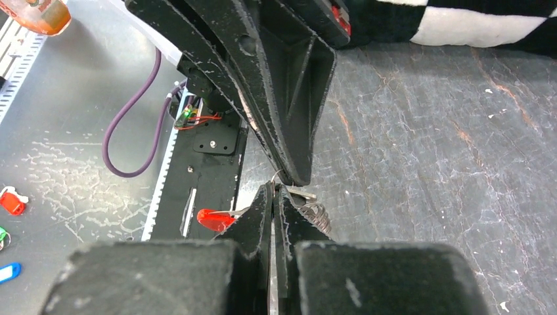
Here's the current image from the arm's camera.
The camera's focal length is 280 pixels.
How much distance separates the camera from point (x=247, y=44) in m? 0.123 metres
how far is it point (x=475, y=179) to point (x=268, y=73)
Give it in m. 0.399 metres
What's the depth to point (x=308, y=69) in m? 0.167 metres
What's the additional depth of point (x=328, y=67) compared with point (x=268, y=73) in m? 0.035 metres
Which of point (x=475, y=179) and point (x=142, y=84) is the camera farther from? point (x=142, y=84)
distance from camera to point (x=411, y=151) in m? 0.425 metres
Estimate how far point (x=308, y=69) lies from point (x=411, y=151) in the physical scene. Give it in m. 0.320 metres
